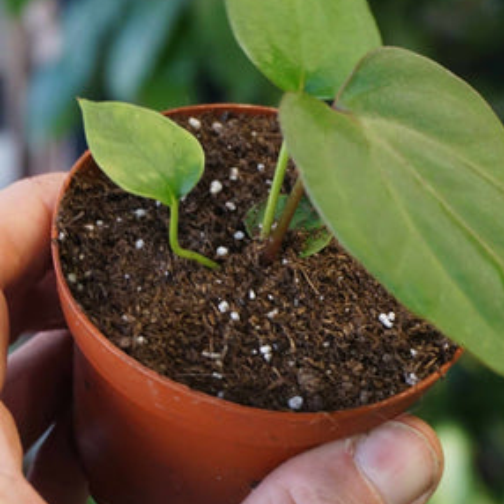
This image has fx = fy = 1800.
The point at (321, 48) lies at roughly 39 centimeters from the camera.
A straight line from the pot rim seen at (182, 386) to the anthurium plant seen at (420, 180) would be 7 centimeters long.
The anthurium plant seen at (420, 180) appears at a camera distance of 35 centimeters.
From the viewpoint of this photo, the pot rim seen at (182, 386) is 39 centimeters away.
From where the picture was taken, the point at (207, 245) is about 42 centimeters away.
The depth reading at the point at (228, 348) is 40 centimeters.
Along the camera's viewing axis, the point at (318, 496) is 40 centimeters out.
